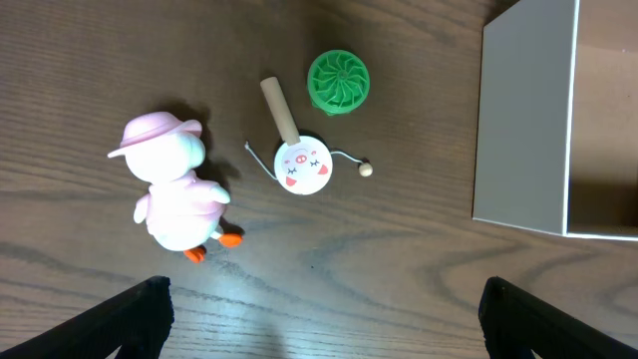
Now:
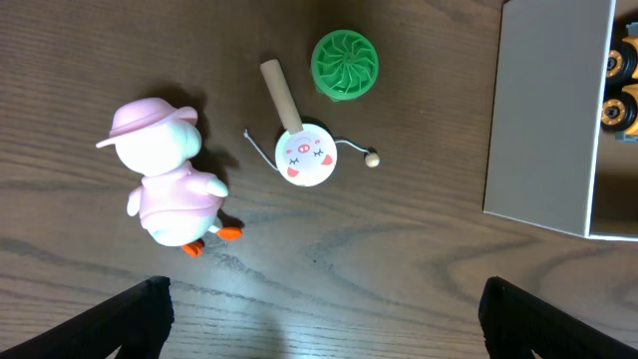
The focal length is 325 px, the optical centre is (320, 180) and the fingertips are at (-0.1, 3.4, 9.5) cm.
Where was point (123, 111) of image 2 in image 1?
[133, 124]
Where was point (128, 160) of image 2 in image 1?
[137, 168]
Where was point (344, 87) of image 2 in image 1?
[338, 101]
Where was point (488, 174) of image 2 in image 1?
[476, 182]
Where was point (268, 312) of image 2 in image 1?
[267, 318]
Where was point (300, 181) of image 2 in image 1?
[298, 190]
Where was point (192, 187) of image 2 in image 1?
[197, 195]
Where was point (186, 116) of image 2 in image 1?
[192, 128]
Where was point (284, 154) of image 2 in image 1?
[283, 164]
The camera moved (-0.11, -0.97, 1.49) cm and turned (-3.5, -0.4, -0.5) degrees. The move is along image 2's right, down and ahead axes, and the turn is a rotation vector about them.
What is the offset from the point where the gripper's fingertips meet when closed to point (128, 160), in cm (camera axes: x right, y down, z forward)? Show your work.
Match in image 1: (137, 168)
Lens distortion: small
Corrected for the turn = (137, 168) rotated by (3.5, 0.4, 0.5) degrees = (139, 147)
Parallax in y = 147 − 160 = -13 px
Pixels from centre = 147 − 180 = -33 px
Depth = (focal length × move down − pixels from centre × move ahead) ÷ parallax = (325 × (-0.97) − (-33) × 1.49) ÷ (-13) = (-315.25 − (-49.17)) ÷ (-13) = -266.08 ÷ (-13) = 20.5 cm
Right of the camera ≈ -12.3 cm
Down from the camera ≈ -1.3 cm
Offset = (right, down, depth) − fingertips = (-12.3, -1.3, 20.5) − (-0.1, 3.4, 9.5) = (-12.2, -4.7, 11.0) cm
Would closing now pinch that exact spot? no
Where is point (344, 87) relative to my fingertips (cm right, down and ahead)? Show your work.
Match in image 1: (338, 101)
Lens distortion: small
Corrected for the turn = (338, 101) rotated by (3.5, 0.4, 0.5) degrees = (341, 80)
Parallax in y = 80 − 87 = -7 px, too small to triangulate
Estimated depth ≈ 24.4 cm
Right of the camera = (x − centre x) × depth ÷ focal length = (344 − 320) × 24.4 ÷ 325 = 1.8 cm
Down from the camera = (y − centre y) × depth ÷ focal length = (87 − 180) × 24.4 ÷ 325 = -7.0 cm
Offset = (right, down, depth) − fingertips = (1.8, -7.0, 24.4) − (-0.1, 3.4, 9.5) = (1.9, -10.4, 14.9) cm
Would closing now pinch that exact spot? no
